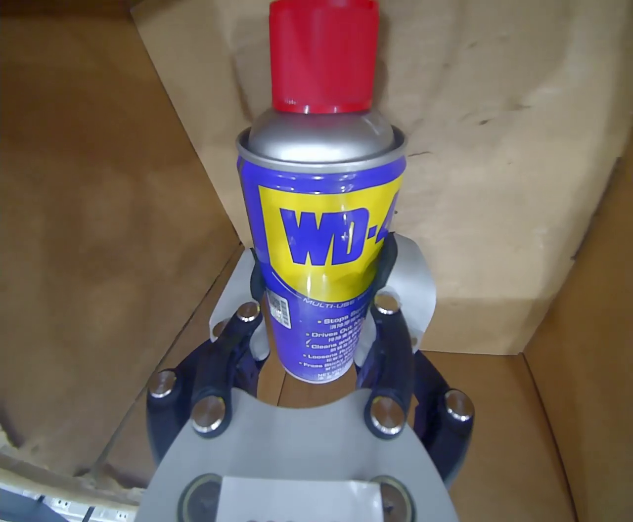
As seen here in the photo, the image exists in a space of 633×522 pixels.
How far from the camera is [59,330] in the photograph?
0.077m

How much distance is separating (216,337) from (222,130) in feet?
0.364

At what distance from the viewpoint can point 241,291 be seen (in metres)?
0.099

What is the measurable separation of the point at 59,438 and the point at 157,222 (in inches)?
3.62

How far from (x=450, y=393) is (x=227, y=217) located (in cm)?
15.9

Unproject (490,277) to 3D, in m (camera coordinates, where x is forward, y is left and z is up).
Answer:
(0.154, -0.125, -0.017)

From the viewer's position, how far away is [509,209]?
0.403 feet

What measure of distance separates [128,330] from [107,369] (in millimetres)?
16

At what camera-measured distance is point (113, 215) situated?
97mm

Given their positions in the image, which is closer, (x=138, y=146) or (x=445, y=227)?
(x=138, y=146)

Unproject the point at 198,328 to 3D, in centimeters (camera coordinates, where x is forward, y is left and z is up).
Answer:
(13.7, 6.4, -4.5)

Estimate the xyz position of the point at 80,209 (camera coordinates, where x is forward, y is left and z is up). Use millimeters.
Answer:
(86, 86, 16)

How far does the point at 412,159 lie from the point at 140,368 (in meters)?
0.165

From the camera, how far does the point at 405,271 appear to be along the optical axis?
8.8cm

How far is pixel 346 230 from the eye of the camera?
0.261 ft

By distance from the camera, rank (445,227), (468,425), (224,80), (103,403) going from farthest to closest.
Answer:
1. (445,227)
2. (224,80)
3. (103,403)
4. (468,425)

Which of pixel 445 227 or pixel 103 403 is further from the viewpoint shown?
pixel 445 227

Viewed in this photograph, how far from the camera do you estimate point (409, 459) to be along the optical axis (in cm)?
4.9

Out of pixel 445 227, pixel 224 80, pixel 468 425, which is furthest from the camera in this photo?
pixel 445 227

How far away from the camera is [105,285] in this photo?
3.65 inches

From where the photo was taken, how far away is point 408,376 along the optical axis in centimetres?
6.4

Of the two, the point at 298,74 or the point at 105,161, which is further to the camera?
the point at 105,161

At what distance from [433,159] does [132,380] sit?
176mm
